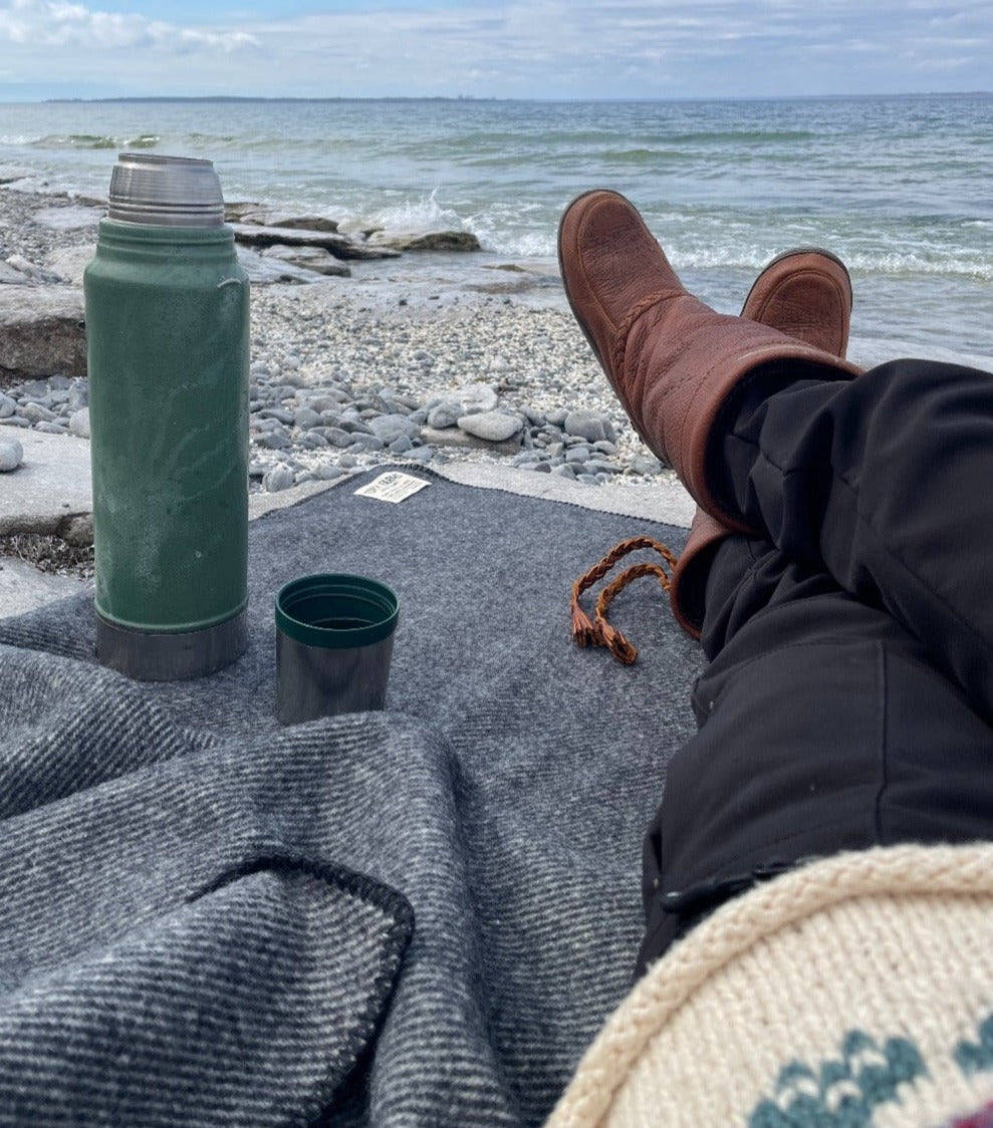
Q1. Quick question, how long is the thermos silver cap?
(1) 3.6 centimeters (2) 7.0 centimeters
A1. 2

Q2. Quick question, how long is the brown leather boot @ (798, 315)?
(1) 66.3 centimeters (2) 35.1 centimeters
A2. 2

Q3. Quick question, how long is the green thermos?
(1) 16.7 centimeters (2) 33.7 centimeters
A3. 2

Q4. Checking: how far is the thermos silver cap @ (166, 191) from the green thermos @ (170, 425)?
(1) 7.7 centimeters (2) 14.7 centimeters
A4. 2

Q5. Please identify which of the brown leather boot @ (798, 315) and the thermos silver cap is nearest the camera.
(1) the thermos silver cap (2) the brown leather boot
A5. 1

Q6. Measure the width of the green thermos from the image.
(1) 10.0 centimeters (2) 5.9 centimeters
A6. 1

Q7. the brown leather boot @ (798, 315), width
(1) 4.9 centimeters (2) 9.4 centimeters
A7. 2

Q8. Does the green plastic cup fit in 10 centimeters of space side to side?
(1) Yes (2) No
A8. 1

